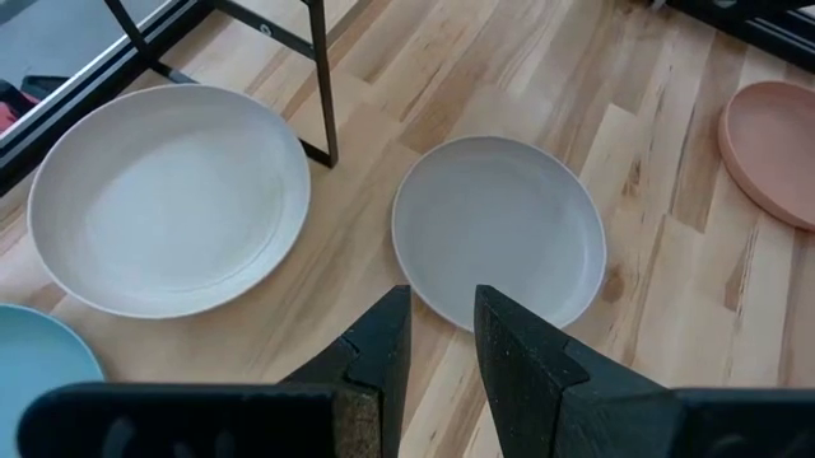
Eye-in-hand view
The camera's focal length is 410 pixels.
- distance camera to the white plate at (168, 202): 0.340 meters
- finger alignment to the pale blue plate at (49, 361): 0.256 meters left and 0.122 meters down
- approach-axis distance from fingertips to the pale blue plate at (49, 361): 0.133 meters
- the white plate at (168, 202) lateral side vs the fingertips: Left
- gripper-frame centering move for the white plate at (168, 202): 0.211 meters left and 0.038 meters down
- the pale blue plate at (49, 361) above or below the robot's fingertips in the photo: Below
